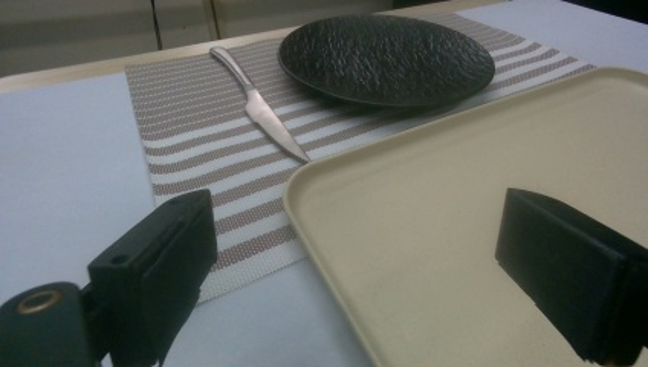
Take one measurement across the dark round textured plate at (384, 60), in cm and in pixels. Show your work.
Actual size ≈ 20.1 cm
Edge pixels: (280, 61), (492, 61)
Size in pixels = 492 − 280 = 212 px
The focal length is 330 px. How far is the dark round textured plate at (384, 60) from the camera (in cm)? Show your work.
Depth = focal length × actual size / size in pixels = 330 × 20.1 / 212 = 31.3 cm
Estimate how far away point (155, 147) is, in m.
0.246
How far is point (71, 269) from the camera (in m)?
0.166
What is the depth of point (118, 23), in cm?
115.4
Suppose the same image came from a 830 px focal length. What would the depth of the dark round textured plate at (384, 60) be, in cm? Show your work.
Depth = focal length × actual size / size in pixels = 830 × 20.1 / 212 = 78.7 cm
